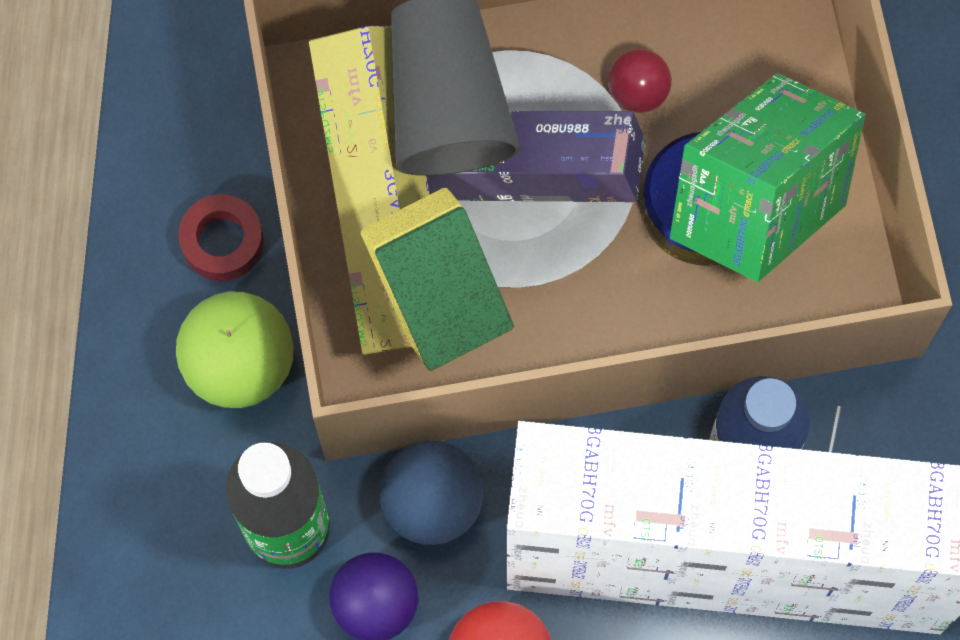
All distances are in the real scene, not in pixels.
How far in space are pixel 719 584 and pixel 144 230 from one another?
1.519 ft

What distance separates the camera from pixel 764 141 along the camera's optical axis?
63.61 inches

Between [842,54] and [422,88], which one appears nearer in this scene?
[422,88]

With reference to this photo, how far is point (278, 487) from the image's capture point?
1528 mm

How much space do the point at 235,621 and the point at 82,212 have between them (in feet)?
3.049

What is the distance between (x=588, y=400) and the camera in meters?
1.678

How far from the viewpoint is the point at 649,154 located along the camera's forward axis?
1763 millimetres

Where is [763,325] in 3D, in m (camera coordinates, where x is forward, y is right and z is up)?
(1.729, 0.188, -0.004)

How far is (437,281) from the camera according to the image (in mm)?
1590

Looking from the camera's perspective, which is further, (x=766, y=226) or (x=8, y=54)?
(x=8, y=54)

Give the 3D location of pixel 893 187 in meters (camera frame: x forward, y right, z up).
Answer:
(1.696, 0.269, 0.086)

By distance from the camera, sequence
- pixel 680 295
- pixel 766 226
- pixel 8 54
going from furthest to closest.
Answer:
pixel 8 54
pixel 680 295
pixel 766 226

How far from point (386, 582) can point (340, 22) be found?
1.291ft

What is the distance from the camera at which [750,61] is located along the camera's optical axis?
5.843 feet

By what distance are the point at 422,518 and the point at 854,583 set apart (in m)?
0.277

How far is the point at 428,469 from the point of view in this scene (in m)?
1.640

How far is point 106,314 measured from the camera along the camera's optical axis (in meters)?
1.738

